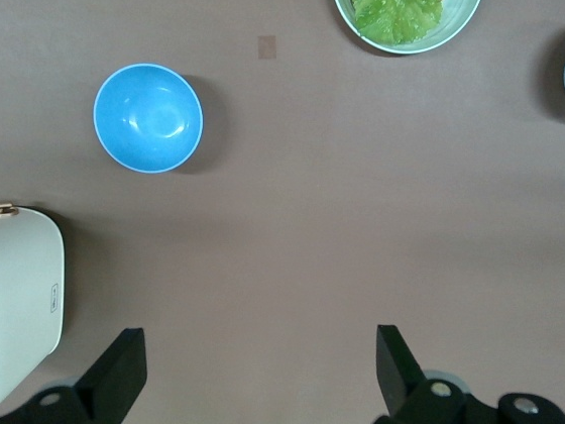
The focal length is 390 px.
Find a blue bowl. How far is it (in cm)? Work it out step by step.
Position in the image: (148, 118)
Opposite edges: (148, 64), (148, 173)
Size in pixels = 173 - 64 = 109 px
Actual size ≈ 13.6 cm
Depth = focal length * actual size / size in pixels = 390 * 13.6 / 109 = 48.7 cm
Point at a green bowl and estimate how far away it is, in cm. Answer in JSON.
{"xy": [460, 2], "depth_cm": 50.8}
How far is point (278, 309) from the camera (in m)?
0.599
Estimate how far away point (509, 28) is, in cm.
52.7
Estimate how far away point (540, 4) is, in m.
0.522
